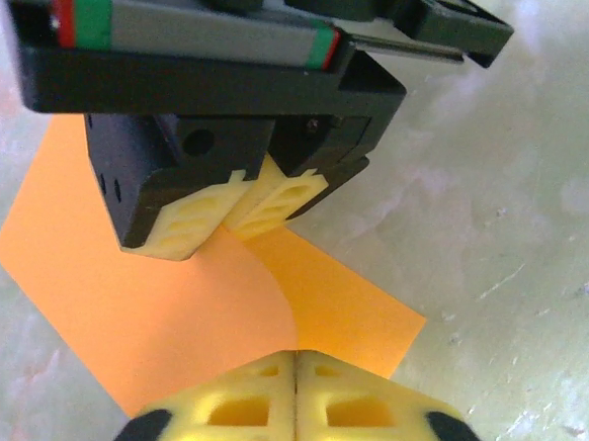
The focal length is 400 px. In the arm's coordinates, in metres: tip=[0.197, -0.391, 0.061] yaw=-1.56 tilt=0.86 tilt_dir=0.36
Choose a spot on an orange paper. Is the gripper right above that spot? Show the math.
Orange paper: pixel (347, 319)
Spot straight below the gripper: (347, 344)
Offset right in the picture ~ 0.000 m
Offset up in the picture ~ 0.008 m
Picture right, in the arm's axes = (cos(yaw), sin(yaw)) = (cos(-1.56), sin(-1.56)) = (0.011, -1.000)
Picture up, in the arm's axes = (-sin(yaw), cos(yaw)) = (1.000, 0.011)
Move = offset right * picture right + offset up * picture up = 0.000 * (0.011, -1.000) + 0.008 * (1.000, 0.011) = (0.008, 0.000) m
New position = tip + move = (0.197, -0.391) + (0.008, 0.000) = (0.205, -0.391) m
Distance to move = sqrt(0.008**2 + 0.000**2) = 0.008 m
Lined up (within 0.02 m)? 0.008 < 0.02, so yes
